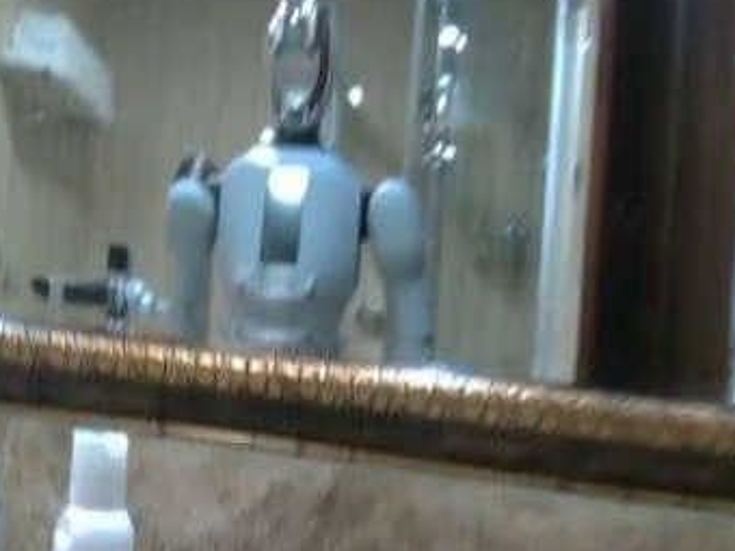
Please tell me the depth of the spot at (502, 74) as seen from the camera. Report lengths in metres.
2.426 m
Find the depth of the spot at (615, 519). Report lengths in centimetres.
48.6 cm
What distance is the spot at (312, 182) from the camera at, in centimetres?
135.9 cm
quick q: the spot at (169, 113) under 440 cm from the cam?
yes
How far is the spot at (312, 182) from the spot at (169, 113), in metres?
1.989 m
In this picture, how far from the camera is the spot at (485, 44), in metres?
2.435 m
